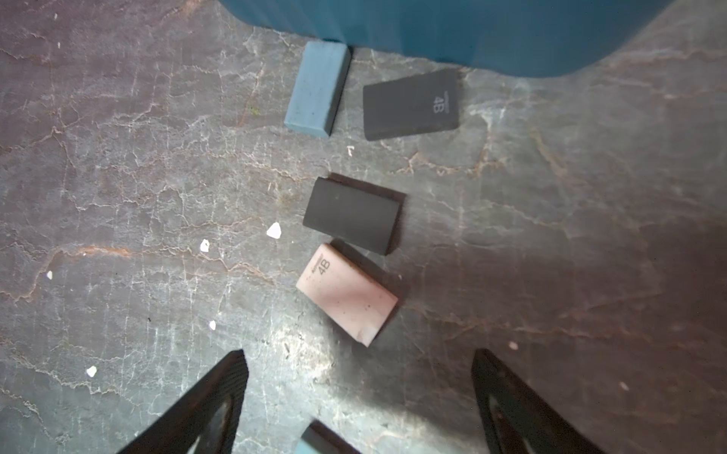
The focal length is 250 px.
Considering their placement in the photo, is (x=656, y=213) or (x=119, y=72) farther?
(x=119, y=72)

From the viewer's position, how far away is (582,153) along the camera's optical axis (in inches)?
4.26

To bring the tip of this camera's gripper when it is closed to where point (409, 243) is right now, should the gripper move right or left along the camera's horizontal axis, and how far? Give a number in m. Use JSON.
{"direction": "right", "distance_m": 0.024}

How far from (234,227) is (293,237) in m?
0.039

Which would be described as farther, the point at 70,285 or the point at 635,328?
the point at 70,285

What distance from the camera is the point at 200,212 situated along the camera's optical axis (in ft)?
0.521

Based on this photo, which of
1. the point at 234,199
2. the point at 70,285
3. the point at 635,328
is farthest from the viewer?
the point at 70,285

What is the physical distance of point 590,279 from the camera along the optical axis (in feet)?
0.338

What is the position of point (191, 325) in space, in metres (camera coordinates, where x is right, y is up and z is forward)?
(-0.100, -0.057, 0.152)

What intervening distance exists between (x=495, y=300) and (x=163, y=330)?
7.41 inches

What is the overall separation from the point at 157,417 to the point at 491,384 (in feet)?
0.613

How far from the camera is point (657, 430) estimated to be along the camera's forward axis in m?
0.093

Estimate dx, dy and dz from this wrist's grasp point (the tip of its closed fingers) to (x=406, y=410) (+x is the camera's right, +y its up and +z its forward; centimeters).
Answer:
(2.1, -2.9, 2.1)

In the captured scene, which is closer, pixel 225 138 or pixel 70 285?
pixel 225 138

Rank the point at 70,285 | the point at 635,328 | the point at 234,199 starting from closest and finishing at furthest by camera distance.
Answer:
the point at 635,328
the point at 234,199
the point at 70,285

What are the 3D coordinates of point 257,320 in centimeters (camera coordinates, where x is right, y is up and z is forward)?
(-5.6, -5.0, 14.1)

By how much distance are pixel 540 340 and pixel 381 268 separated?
0.236ft

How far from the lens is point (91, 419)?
0.540 feet

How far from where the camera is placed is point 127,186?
178 mm

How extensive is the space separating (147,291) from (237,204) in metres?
0.082

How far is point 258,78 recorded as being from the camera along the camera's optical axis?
0.158 metres

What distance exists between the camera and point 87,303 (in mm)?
177

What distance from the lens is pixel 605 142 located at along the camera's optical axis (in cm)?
10.7

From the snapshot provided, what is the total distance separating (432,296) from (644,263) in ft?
0.268

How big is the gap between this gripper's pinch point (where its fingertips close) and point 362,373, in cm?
3.3

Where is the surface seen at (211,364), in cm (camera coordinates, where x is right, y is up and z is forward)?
(-8.4, -7.6, 14.5)

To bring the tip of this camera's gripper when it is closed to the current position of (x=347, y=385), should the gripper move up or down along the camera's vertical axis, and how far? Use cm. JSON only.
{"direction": "down", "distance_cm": 2.4}
